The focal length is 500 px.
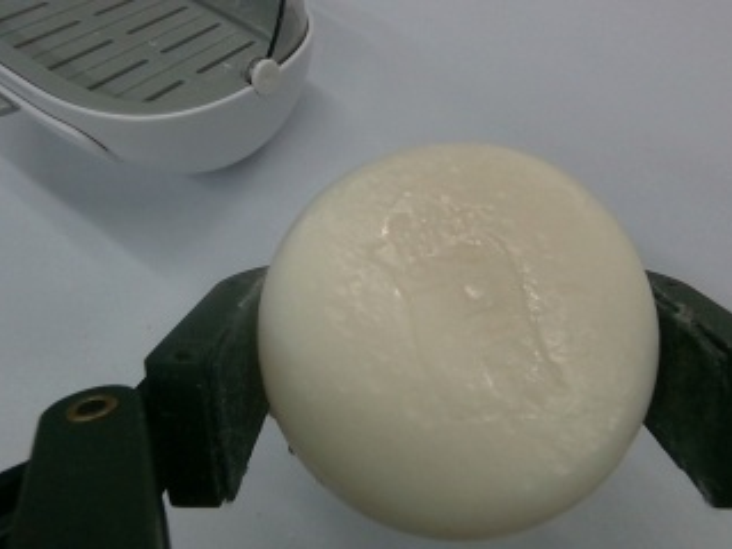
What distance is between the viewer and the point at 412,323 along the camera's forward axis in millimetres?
72

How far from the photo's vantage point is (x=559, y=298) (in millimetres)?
71

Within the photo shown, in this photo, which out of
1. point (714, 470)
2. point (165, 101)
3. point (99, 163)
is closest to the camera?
point (714, 470)

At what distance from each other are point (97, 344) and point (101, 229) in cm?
4.3

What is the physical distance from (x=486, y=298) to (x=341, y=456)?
0.100 feet

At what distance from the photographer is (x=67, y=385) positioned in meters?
0.162

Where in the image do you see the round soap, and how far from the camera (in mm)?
[460,344], 70 mm

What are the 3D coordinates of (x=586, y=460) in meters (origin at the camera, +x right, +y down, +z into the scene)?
(0.030, 0.025, 0.065)

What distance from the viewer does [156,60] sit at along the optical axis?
16.8cm

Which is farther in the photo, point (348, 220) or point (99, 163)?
point (99, 163)

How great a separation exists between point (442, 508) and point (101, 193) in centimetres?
17.6

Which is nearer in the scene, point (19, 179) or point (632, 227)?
point (632, 227)

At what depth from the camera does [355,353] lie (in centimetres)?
7.2

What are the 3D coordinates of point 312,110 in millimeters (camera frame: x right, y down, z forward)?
(-20, -64, 196)

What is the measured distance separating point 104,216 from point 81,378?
0.059m

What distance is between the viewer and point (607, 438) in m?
0.066

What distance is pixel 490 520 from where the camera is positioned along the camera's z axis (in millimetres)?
65

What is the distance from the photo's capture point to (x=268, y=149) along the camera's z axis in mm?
191
